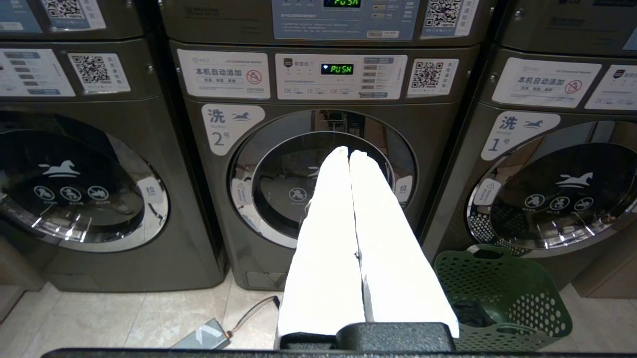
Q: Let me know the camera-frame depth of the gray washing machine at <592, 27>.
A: 630 mm.
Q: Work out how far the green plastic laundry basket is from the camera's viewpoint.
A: Depth: 1123 mm.
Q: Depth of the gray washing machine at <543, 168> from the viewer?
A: 875 mm.
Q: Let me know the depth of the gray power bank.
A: About 1146 mm.
